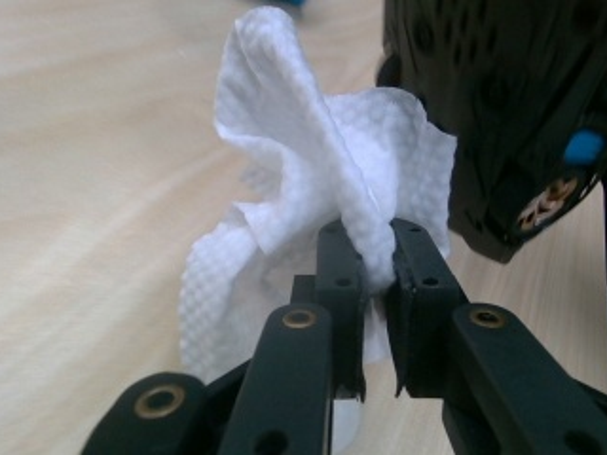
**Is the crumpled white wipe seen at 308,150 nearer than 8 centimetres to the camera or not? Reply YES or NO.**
NO

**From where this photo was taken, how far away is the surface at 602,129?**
8.0 centimetres

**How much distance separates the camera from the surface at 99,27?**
17.8 centimetres

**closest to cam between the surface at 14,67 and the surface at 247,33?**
The surface at 247,33

